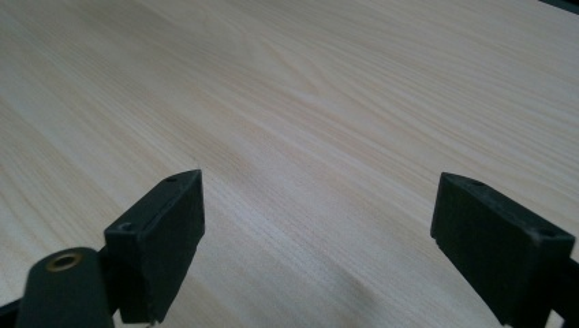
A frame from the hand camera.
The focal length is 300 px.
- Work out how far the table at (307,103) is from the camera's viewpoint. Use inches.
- 7.5 inches
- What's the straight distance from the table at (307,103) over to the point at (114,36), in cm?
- 14.5 centimeters
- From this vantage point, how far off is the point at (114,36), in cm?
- 20.7 centimeters
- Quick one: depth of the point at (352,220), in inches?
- 5.6 inches
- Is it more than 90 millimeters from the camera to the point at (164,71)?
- Yes
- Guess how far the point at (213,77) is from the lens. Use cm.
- 19.4 centimeters
